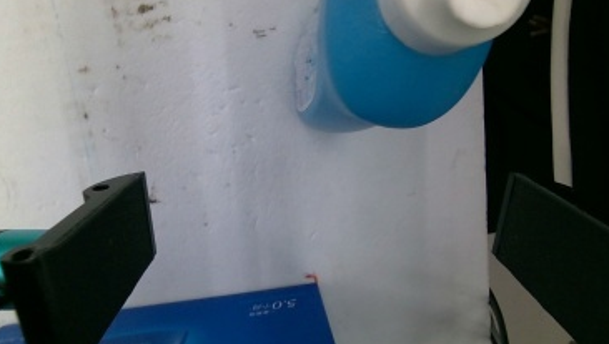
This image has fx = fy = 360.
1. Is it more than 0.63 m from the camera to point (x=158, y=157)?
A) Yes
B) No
B)
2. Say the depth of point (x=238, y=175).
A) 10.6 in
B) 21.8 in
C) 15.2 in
A)
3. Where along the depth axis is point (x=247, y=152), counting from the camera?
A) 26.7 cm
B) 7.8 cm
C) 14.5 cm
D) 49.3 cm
A)
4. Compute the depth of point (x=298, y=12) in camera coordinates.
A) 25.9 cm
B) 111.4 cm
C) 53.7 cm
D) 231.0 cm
A)
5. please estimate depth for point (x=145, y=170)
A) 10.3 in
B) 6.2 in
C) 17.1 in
A)
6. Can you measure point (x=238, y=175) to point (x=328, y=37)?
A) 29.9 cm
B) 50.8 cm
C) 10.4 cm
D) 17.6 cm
D)
